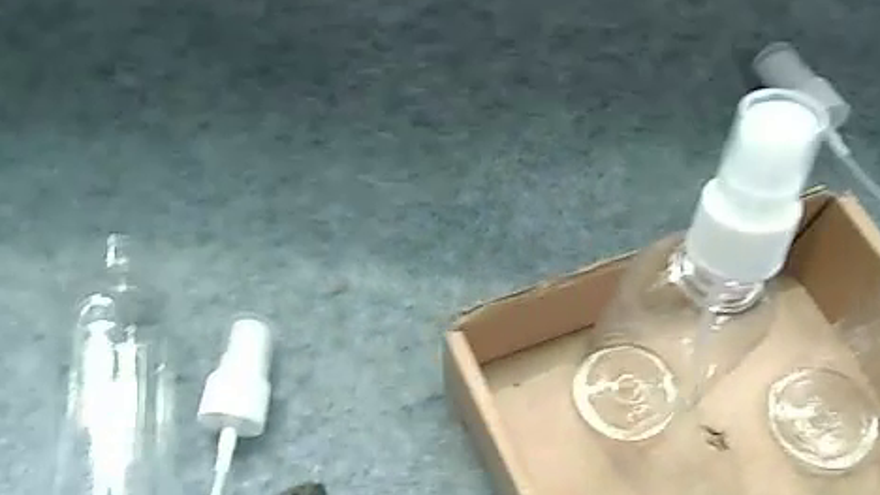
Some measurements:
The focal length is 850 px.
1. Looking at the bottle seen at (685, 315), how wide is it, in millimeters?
35 mm
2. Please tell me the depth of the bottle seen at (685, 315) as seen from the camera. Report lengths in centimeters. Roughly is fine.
23 cm
